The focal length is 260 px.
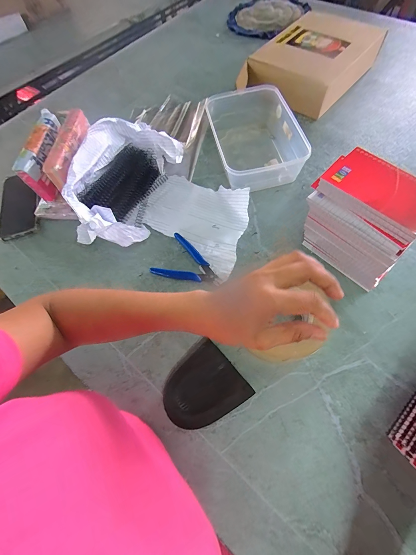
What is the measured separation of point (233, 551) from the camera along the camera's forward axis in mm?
301

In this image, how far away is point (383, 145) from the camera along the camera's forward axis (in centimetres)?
56.3

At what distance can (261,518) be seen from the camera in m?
0.312

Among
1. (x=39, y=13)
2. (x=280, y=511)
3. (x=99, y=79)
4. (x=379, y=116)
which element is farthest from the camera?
(x=39, y=13)

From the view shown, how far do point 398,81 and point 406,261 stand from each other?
21.55 inches

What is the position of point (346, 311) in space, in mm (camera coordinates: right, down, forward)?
(214, 52, 405)

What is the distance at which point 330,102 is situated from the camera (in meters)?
0.604

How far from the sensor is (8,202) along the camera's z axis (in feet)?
1.866

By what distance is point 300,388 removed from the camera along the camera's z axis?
1.205 feet

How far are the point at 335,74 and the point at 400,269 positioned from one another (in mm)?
453

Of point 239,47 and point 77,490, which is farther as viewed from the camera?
point 239,47

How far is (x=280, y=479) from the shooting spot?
32.6cm

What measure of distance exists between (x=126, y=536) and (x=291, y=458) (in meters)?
0.232

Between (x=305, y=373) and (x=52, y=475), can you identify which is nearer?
(x=52, y=475)

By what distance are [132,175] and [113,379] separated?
38.1 cm

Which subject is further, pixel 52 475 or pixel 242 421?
pixel 242 421

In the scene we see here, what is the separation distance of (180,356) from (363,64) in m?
0.790

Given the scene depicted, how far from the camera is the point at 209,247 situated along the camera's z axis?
475 mm

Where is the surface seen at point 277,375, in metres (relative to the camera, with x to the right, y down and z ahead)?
(0.100, 0.140, 0.377)

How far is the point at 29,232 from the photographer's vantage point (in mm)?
533

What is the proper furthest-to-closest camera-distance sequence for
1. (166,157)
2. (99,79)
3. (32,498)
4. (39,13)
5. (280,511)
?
1. (39,13)
2. (99,79)
3. (166,157)
4. (280,511)
5. (32,498)

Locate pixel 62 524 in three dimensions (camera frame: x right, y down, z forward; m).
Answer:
(-0.088, 0.150, 0.162)

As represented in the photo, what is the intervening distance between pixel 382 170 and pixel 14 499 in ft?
1.560
